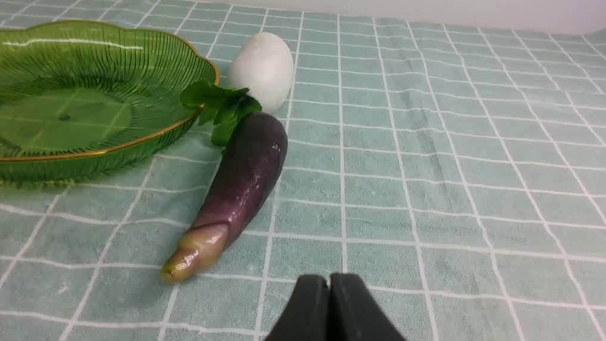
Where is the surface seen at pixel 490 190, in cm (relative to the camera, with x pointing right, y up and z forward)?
(14.2, -1.5, 40.9)

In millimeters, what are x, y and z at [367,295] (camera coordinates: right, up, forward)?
(12, -24, 103)

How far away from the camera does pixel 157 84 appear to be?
0.507 meters

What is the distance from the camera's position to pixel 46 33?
1.682 feet

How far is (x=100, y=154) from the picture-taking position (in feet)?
1.145

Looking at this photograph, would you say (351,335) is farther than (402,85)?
No

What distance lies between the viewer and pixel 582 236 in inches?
14.55

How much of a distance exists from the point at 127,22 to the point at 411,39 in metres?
0.347

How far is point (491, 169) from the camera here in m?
0.434

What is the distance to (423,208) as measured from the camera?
1.259 feet

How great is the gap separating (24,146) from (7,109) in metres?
0.065

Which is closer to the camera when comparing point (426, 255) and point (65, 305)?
point (65, 305)

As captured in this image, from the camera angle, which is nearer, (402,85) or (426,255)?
(426,255)

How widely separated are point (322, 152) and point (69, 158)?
7.43 inches

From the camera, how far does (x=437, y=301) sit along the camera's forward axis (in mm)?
311

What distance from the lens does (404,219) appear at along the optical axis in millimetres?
371

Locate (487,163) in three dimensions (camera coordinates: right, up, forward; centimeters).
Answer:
(15.2, 0.6, 44.3)

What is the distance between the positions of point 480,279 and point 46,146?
32.5 cm

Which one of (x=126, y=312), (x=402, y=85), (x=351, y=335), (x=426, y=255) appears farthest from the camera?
(x=402, y=85)

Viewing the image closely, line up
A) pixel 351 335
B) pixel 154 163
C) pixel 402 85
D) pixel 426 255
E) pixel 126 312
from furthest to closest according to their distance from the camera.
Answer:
1. pixel 402 85
2. pixel 154 163
3. pixel 426 255
4. pixel 126 312
5. pixel 351 335

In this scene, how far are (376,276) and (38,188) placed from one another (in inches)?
9.14

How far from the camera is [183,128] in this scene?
0.400 meters

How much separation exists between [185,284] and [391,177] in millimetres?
182
